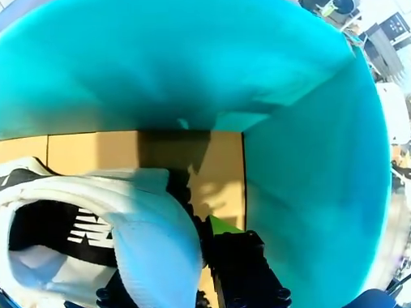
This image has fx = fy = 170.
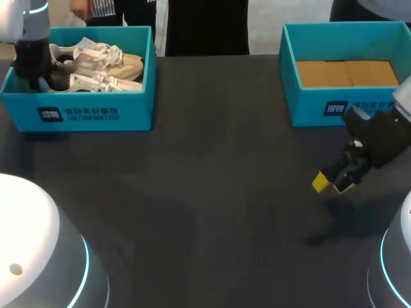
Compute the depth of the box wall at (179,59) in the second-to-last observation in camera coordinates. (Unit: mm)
The box wall at (179,59) in the second-to-last observation sits about 57 mm away.
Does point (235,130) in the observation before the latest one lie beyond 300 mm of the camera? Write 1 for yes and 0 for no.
0
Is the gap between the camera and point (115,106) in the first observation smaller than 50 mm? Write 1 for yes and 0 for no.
0
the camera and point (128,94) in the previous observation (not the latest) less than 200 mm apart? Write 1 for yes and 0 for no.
1
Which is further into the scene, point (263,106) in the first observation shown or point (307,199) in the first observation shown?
The more distant is point (263,106) in the first observation shown.
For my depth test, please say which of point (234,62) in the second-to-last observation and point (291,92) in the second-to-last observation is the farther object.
It's point (291,92) in the second-to-last observation.
